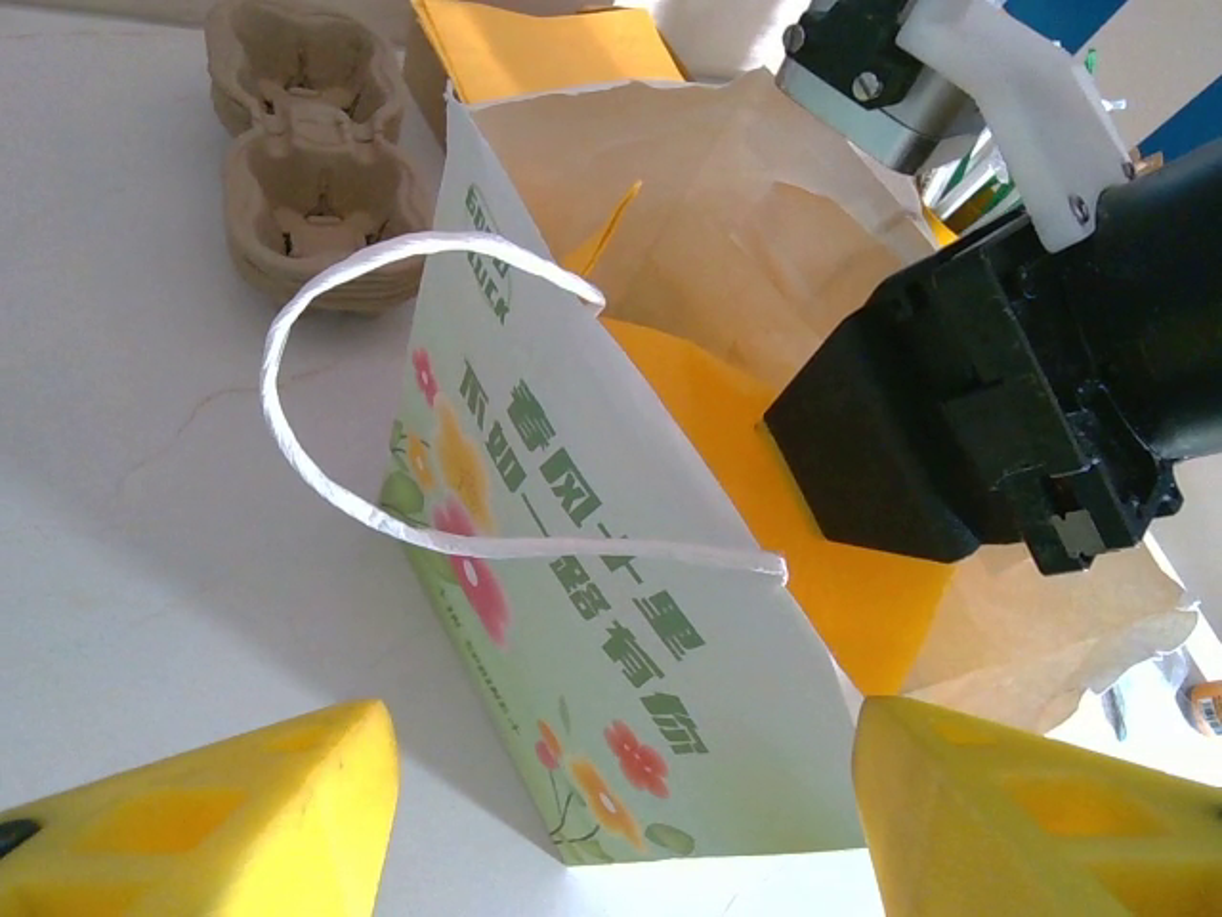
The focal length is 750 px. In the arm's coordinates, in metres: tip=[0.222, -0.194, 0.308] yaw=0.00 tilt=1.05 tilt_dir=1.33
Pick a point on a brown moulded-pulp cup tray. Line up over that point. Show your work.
Brown moulded-pulp cup tray: at (314, 163)
Spot straight below the gripper: (364, 864)
Gap right in the picture ≈ -0.092 m
Gap up in the picture ≈ 0.341 m
Picture right, in the arm's axes = (cos(yaw), sin(yaw)) = (cos(0.00), sin(0.00)) = (1.000, 0.000)
Picture up, in the arm's axes = (-sin(yaw), cos(yaw)) = (0.000, 1.000)
Move = gap right × picture right + gap up × picture up = -0.092 × (1.000, 0.000) + 0.341 × (0.000, 1.000) = (-0.092, 0.341) m
Target = tip + move = (0.222, -0.194) + (-0.092, 0.341) = (0.130, 0.147) m
Distance to move = √((-0.092)² + 0.341²) = 0.353 m
Lined up to begin with (within 0.02 m)? 0.353 ≥ 0.02, so no
